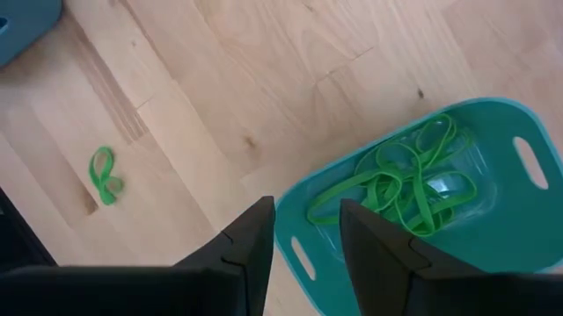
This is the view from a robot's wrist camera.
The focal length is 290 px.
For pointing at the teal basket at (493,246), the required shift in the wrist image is down.
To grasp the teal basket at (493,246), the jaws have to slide right.
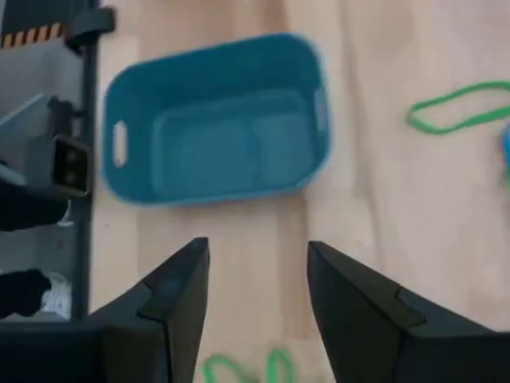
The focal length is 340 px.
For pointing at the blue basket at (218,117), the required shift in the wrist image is up.
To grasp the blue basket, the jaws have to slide left.
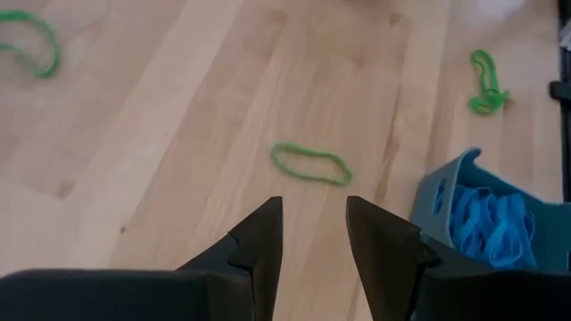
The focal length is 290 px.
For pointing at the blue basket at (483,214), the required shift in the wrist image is down.
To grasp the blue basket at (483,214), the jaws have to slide right.
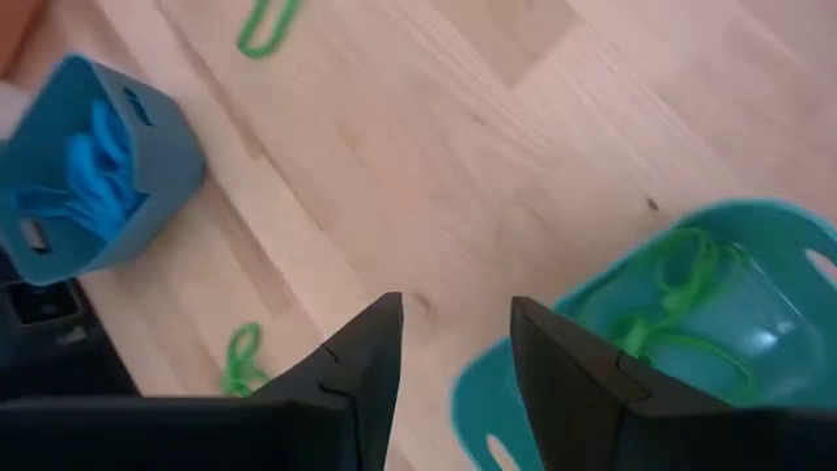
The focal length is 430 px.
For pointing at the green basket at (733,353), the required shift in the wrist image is down.
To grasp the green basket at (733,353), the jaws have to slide right.
